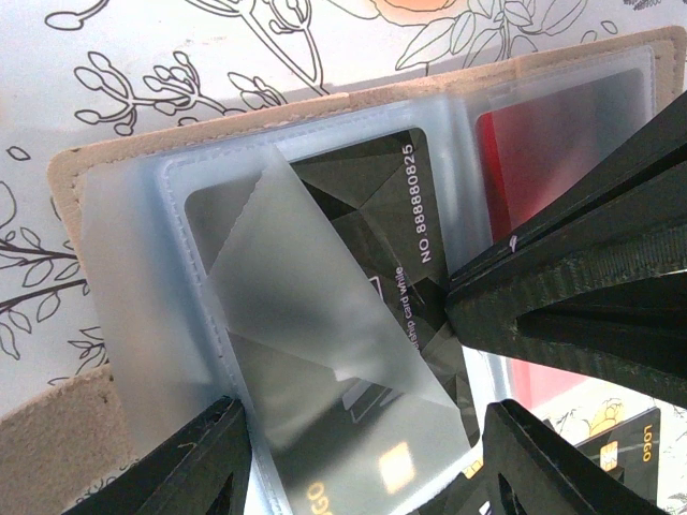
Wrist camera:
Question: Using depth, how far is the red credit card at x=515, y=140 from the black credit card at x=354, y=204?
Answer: I get 4.8 cm.

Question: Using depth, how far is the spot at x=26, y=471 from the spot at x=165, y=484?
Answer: I get 4.9 cm.

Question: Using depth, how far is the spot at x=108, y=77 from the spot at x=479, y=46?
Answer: I get 8.2 cm.

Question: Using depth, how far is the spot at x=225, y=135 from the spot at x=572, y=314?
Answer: I get 8.7 cm.

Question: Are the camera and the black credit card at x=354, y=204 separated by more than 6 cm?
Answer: Yes

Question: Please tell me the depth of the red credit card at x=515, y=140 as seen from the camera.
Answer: The red credit card at x=515, y=140 sits about 11.3 cm away.

